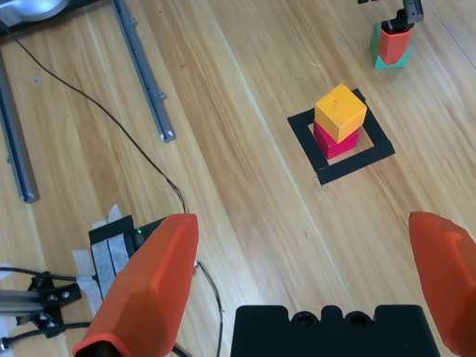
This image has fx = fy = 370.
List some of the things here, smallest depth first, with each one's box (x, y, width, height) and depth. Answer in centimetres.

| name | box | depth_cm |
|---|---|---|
| yellow cube | [315, 85, 52, 58] | 38.9 |
| pink cube | [314, 121, 46, 39] | 42.7 |
| black square frame | [287, 88, 108, 97] | 46.0 |
| green block | [370, 23, 42, 47] | 47.8 |

